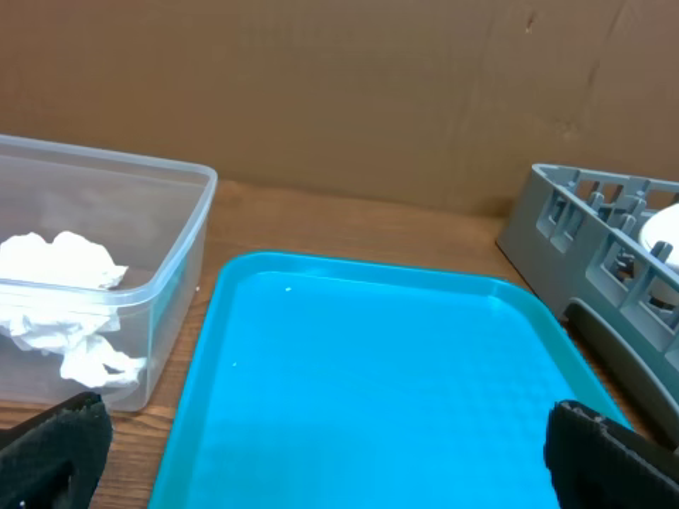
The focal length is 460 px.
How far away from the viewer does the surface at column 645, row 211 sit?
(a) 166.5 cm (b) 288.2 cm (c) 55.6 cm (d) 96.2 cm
(c)
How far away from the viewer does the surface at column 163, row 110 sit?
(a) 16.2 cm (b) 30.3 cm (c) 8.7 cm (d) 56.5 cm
(d)
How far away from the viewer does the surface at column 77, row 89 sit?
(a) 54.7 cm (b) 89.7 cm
(a)
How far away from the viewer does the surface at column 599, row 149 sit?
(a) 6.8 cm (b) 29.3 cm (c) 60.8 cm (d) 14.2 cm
(c)
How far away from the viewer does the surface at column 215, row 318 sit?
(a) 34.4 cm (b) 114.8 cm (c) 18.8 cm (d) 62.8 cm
(a)
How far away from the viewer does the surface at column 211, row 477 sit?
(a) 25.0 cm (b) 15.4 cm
(a)
